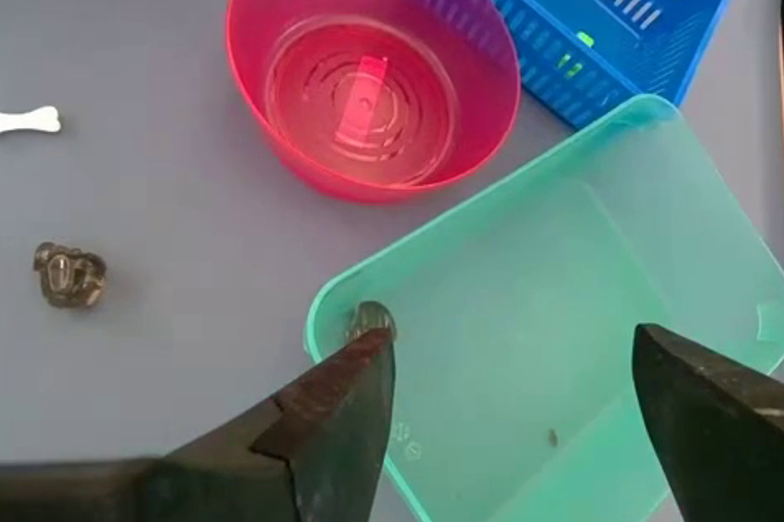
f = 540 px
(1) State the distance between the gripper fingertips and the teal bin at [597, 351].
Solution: The gap from the gripper tips to the teal bin is around 17cm.
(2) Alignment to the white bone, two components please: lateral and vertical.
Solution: Relative to where the gripper currently aims, the white bone lies 17cm left and 4cm up.
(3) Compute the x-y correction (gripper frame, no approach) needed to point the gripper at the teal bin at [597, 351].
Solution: To line the gripper up with the teal bin at [597, 351] in its own frame, it should move 6cm right and 8cm down.
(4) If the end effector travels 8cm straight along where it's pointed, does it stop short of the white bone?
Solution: yes
